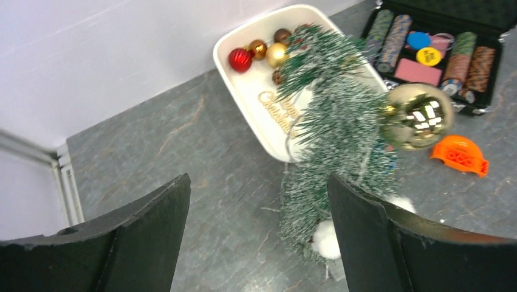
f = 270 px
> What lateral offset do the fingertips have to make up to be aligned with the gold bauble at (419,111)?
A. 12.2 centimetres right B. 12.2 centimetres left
A.
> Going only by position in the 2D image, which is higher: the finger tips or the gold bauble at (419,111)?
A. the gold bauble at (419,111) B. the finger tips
A.
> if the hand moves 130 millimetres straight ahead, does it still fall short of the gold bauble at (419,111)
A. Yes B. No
B.
